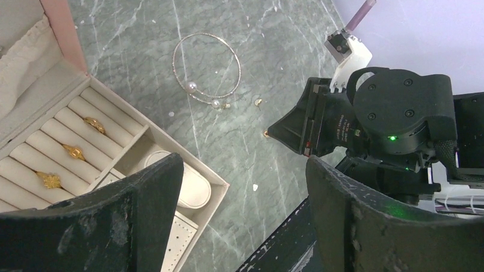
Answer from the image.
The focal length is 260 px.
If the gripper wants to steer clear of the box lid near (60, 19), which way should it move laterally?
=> right
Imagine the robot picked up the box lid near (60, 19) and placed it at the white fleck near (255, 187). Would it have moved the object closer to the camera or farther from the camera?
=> farther
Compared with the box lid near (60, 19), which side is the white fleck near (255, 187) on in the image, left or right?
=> right
